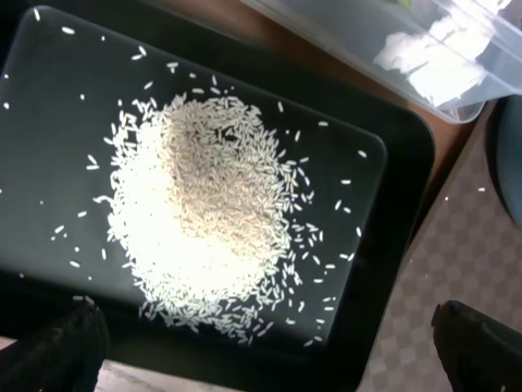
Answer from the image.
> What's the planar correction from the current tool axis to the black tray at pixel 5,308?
5.9 in left, 2.9 in down
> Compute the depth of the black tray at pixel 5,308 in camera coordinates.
around 7.9 in
